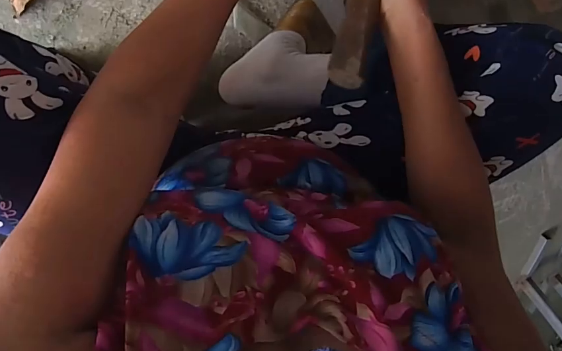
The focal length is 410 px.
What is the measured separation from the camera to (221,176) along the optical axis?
0.333 m

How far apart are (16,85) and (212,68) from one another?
0.374 metres

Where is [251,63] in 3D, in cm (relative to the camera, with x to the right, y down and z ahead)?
(-3.6, -14.1, 50.6)

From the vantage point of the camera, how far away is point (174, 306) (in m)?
0.194

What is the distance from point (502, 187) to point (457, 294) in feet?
2.332

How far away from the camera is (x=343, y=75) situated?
329mm

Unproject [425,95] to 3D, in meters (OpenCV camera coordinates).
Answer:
(0.130, -0.065, 0.340)

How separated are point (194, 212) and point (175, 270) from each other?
4.5cm

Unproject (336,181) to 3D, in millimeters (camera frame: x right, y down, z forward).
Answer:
(48, 5, 357)

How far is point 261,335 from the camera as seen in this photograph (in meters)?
0.200

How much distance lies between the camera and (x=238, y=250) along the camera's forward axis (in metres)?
0.228

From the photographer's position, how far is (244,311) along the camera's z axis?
20.1 cm

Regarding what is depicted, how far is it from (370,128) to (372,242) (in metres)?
0.191

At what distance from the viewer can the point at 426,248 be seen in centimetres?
25.1

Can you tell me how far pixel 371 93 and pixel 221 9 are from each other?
182 millimetres

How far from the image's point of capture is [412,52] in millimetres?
337

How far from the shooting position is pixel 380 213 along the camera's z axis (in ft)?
0.890
